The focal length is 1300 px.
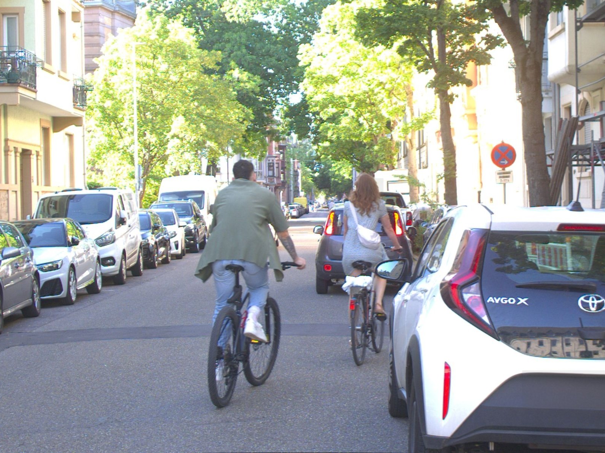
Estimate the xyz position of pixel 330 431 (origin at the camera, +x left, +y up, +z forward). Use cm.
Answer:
(-19, -137, 870)

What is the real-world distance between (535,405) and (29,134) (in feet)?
103

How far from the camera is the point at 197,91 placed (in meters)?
63.4

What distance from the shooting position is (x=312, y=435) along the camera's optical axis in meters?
8.64

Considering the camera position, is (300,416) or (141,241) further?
(141,241)

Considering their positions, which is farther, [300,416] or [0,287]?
[0,287]

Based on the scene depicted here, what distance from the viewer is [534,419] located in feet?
20.4

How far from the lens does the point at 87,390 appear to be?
424 inches

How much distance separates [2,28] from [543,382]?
30.2m

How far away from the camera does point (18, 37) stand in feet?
114

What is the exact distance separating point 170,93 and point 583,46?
36.7 m

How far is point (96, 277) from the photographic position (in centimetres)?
2235

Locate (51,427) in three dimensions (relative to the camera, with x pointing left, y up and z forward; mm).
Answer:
(1763, -1406, 9081)

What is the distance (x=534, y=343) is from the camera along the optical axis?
625cm

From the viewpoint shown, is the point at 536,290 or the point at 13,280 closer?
the point at 536,290

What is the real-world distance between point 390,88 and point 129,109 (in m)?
16.9

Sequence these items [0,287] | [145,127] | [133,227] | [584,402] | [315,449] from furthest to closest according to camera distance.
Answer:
[145,127] → [133,227] → [0,287] → [315,449] → [584,402]

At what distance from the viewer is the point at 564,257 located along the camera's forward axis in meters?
6.37

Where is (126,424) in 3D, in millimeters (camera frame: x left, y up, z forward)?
(1230, -1378, 9051)

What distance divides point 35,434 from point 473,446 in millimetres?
3740

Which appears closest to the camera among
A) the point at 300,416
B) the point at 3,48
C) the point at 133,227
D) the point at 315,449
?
the point at 315,449

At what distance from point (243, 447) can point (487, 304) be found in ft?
7.51

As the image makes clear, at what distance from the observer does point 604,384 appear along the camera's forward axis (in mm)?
6191
